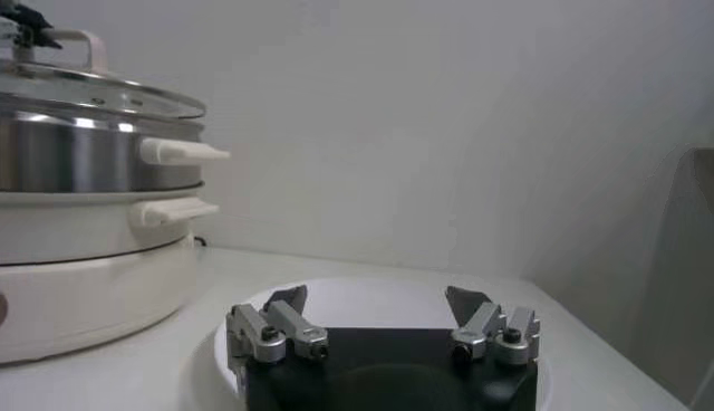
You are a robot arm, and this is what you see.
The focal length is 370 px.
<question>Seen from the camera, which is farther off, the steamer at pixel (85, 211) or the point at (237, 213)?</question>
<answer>Measured from the camera, the farther of the steamer at pixel (85, 211) and the point at (237, 213) is the point at (237, 213).</answer>
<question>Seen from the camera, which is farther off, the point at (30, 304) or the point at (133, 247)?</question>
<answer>Measured from the camera, the farther of the point at (30, 304) and the point at (133, 247) is the point at (133, 247).</answer>
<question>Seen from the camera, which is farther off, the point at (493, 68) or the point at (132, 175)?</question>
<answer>Measured from the camera, the farther of the point at (493, 68) and the point at (132, 175) is the point at (493, 68).</answer>
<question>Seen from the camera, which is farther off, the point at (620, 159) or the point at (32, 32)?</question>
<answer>Measured from the camera, the farther of the point at (620, 159) and the point at (32, 32) is the point at (620, 159).</answer>
